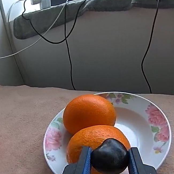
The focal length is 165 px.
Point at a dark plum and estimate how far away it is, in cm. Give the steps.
Pixel: (110, 159)
Endpoints: (96, 170), (124, 146)
Apparent size = √((124 - 96)² + (170 - 146)²) = 37 px
Actual size ≈ 2.6 cm
Depth = focal length · actual size / apparent size = 165 · 2.6 / 37 = 11.6 cm
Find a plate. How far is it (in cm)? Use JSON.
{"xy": [161, 134], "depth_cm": 21.4}
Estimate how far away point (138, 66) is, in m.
0.435
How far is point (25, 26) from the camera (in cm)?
44.9
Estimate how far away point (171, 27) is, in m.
0.347
